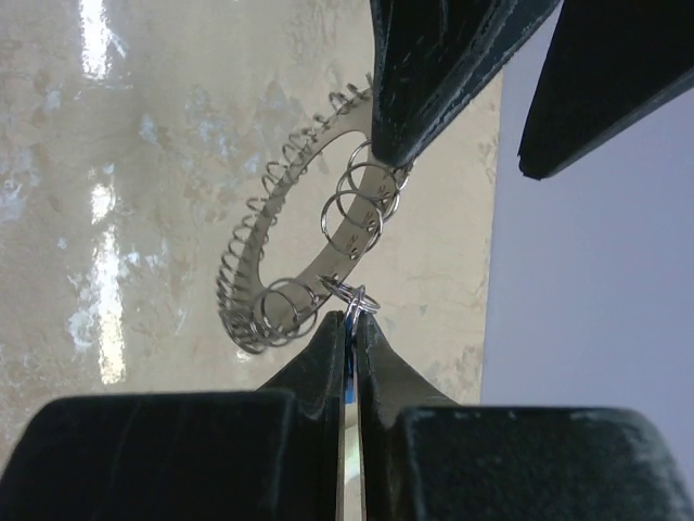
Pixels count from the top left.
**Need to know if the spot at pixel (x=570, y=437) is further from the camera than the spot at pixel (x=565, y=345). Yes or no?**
No.

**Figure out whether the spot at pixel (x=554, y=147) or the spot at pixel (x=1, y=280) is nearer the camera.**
The spot at pixel (x=554, y=147).

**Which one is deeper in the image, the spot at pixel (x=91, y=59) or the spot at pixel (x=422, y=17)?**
The spot at pixel (x=91, y=59).

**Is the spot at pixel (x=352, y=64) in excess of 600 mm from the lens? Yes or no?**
No.

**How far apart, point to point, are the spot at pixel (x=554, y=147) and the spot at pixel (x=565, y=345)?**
626 mm.

